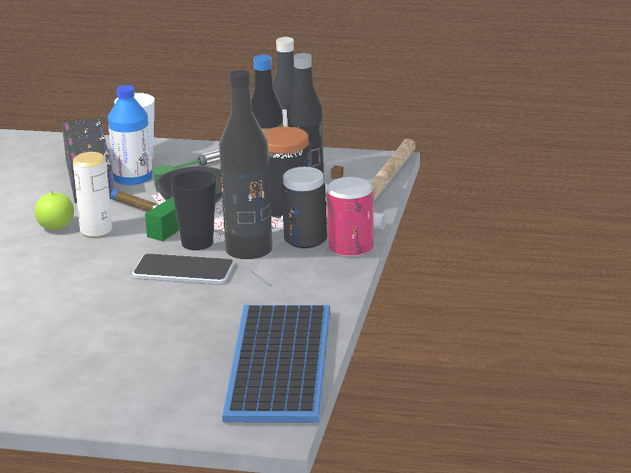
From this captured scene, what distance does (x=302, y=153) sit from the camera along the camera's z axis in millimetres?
2786

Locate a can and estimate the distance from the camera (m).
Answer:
[350, 217], 2.666 m

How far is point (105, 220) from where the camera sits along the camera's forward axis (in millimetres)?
2783

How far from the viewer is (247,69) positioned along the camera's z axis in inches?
225.42

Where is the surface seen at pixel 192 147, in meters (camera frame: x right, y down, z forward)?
(-0.224, -0.163, 3.106)

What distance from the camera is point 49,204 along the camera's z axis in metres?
2.787

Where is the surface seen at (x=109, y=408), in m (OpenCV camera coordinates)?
(-0.281, 0.235, 2.329)

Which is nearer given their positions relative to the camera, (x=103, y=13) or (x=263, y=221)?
(x=263, y=221)

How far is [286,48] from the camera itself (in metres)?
2.918

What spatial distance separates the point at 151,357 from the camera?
2447 millimetres

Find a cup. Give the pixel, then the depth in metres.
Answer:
(194,208), 2.697 metres

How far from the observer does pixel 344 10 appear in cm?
622.2

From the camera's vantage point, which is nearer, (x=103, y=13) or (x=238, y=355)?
(x=238, y=355)

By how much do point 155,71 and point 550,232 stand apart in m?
1.726

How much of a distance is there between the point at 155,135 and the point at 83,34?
0.975m

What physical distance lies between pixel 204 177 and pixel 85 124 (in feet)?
1.250

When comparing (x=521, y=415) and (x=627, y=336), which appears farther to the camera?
(x=627, y=336)

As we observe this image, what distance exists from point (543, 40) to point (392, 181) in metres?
3.060

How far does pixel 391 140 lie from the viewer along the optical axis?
5165mm
